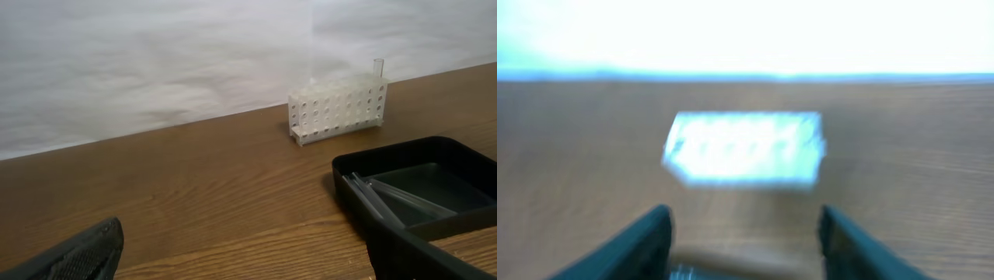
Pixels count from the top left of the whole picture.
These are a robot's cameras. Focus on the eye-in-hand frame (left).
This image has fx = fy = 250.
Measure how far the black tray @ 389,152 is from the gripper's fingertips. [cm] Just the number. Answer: 34.2
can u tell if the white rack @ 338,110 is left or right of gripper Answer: right
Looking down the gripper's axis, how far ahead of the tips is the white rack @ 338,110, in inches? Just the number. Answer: 15.1
